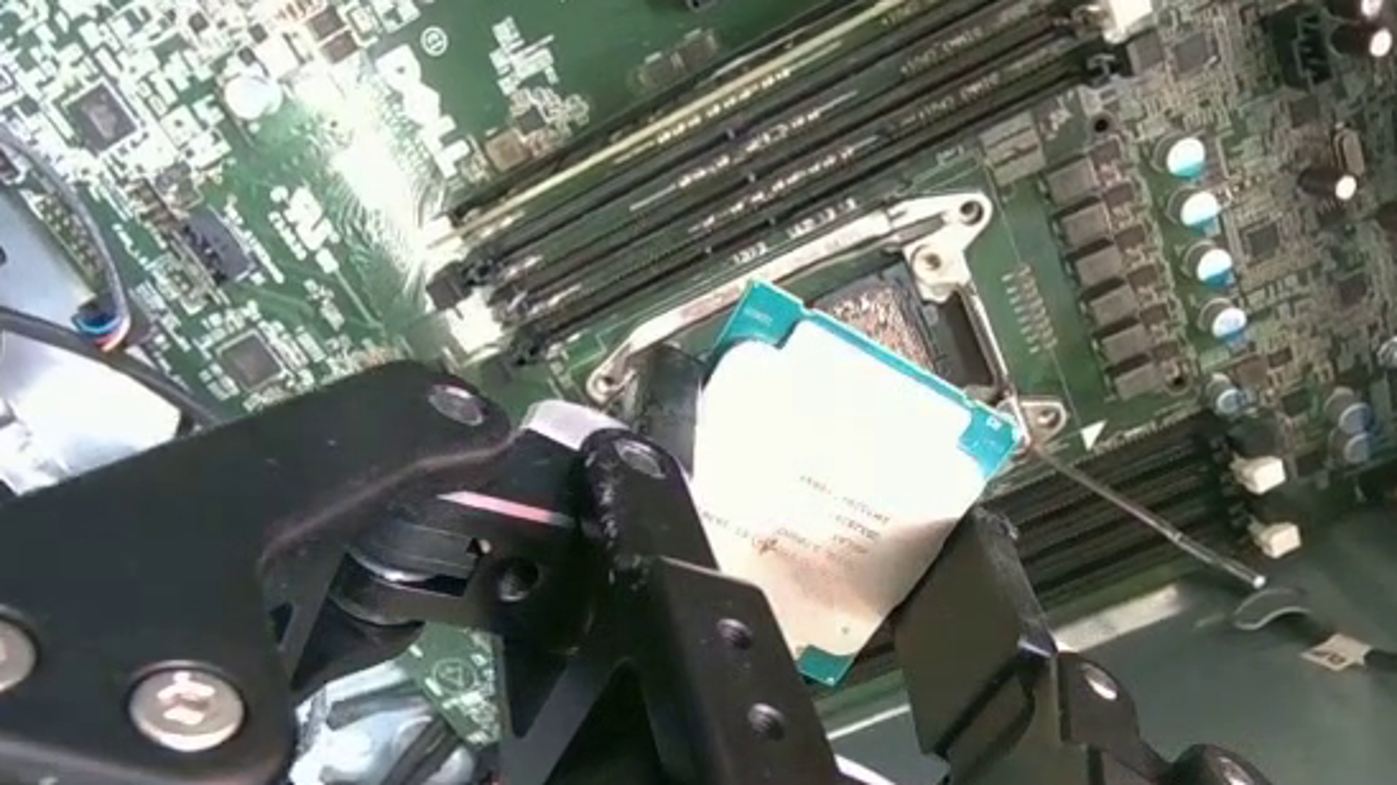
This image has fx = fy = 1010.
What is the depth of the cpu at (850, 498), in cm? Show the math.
Actual size ≈ 4.3 cm
Edges: (705, 383), (930, 562)
Size in the image = sqrt((930 - 705)^2 + (562 - 383)^2) = 288 px
Distance from the camera = focal length * actual size / size in the image = 1010 * 4.3 / 288 = 15.1 cm
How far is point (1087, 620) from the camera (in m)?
0.285
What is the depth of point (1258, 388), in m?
0.250
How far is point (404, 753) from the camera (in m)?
0.322
